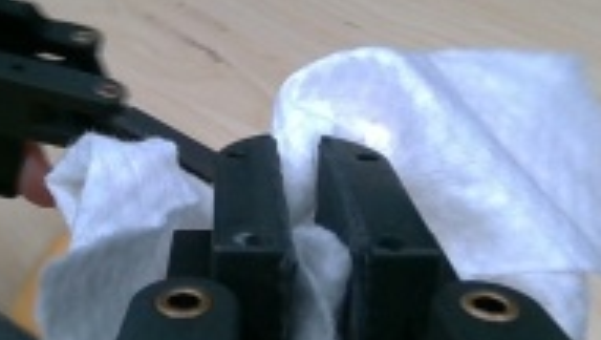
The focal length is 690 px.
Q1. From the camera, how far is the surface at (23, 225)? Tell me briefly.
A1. It's roughly 30.1 cm from the lens.

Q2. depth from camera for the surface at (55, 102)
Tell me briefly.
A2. Its depth is about 16.4 cm.

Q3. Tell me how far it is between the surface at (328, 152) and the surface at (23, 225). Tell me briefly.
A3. approx 23.8 cm

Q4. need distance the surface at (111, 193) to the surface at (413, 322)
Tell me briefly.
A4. Roughly 5.7 cm in a straight line.

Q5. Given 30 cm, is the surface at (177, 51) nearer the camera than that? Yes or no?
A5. no

